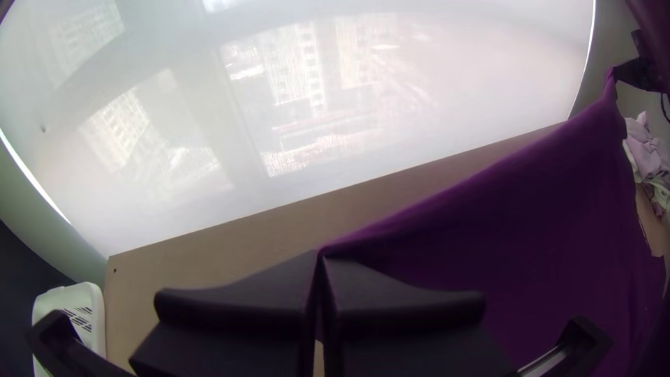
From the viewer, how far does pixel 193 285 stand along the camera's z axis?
0.205 metres

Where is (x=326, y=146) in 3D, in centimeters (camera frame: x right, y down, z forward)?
(1.6, -9.4, 47.9)

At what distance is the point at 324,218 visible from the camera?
0.763 feet

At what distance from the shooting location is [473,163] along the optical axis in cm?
24.5

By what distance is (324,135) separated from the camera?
45.8cm

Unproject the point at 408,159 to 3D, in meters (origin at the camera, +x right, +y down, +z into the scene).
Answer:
(0.222, -0.083, 0.559)

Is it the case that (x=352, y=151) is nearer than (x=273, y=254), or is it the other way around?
(x=273, y=254)

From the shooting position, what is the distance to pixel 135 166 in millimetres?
367

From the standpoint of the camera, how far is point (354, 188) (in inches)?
9.91

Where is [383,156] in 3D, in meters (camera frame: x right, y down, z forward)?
(0.149, -0.085, 0.532)

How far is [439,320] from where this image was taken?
0.129ft

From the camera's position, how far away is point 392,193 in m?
0.240

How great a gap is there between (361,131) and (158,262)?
42.1 centimetres

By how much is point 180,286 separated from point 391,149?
1.584 ft

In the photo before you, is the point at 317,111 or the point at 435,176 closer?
the point at 435,176

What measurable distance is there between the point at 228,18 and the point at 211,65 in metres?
0.078

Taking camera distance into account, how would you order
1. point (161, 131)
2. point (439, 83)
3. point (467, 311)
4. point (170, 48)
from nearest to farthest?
1. point (467, 311)
2. point (170, 48)
3. point (161, 131)
4. point (439, 83)

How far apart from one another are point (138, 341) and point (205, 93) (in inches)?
13.98

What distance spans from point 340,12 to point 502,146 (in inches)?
11.98

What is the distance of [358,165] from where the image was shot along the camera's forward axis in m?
0.534

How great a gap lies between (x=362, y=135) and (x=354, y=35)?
210 millimetres

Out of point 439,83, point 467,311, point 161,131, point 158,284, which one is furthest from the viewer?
point 439,83

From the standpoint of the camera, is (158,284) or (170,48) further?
(170,48)
